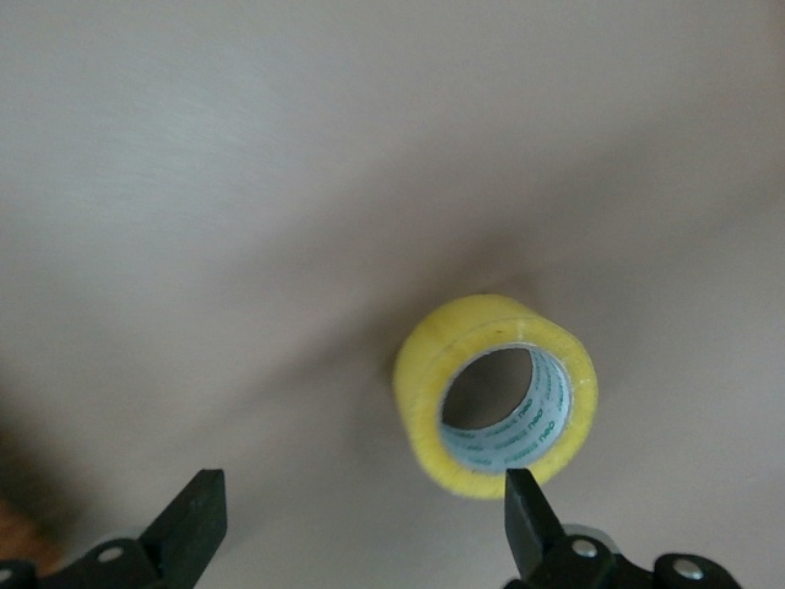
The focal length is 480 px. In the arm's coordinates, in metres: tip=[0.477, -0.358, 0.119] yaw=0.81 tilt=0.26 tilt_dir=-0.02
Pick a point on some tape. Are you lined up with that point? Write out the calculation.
Tape: pixel (543, 432)
Spot straight below the gripper: (340, 346)
Error right in the image ≈ 0.116 m
Error up in the image ≈ -0.052 m
Image right, in the arm's axes = (cos(yaw), sin(yaw)) = (cos(0.81), sin(0.81)) = (0.689, 0.724)
Image up, in the arm's axes = (-sin(yaw), cos(yaw)) = (-0.724, 0.689)
Move = error right · image right + error up · image up = 0.116 · (0.689, 0.724) + (-0.052) · (-0.724, 0.689) = (0.118, 0.048) m
Goal = tip + move = (0.477, -0.358) + (0.118, 0.048) = (0.595, -0.310) m
Length of the move = √(0.118² + 0.048²) = 0.127 m
Lined up (within 0.02 m)? 0.127 ≥ 0.02, so no
